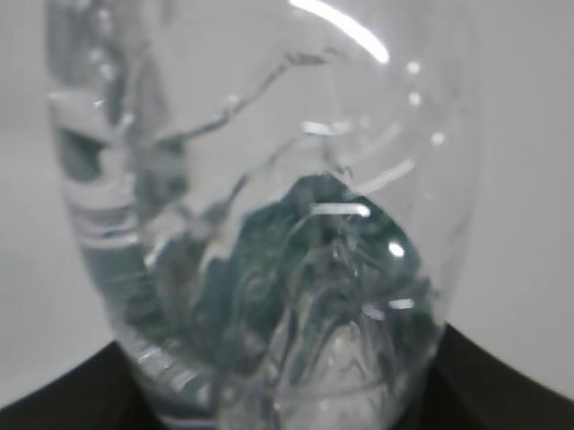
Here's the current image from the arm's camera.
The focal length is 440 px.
Which lies at a shorter distance from the camera: point (x=49, y=275) or point (x=538, y=182)?
1) point (x=49, y=275)
2) point (x=538, y=182)
Answer:
1
distance camera point (x=504, y=174)
1) 0.388 m
2) 0.847 m
Answer:
1
Which sits in front relative to the camera, point (x=547, y=296) or point (x=53, y=238)?
1) point (x=53, y=238)
2) point (x=547, y=296)
Answer:
1
So how far away from us is point (x=528, y=175) in this picture?
1) 0.179 m
2) 0.817 m
3) 0.382 m
Answer:
3
Calculate the distance from point (x=53, y=238) to point (x=528, y=175).
1) 0.366 m
2) 0.217 m
3) 0.128 m
4) 0.076 m
Answer:
1
What distance separates point (x=504, y=174) from point (x=538, y=182)?
Answer:
0.027 m
How much distance separates the camera from point (x=34, y=246)?
1) 0.491 m
2) 0.114 m
3) 0.237 m
4) 0.055 m
Answer:
3
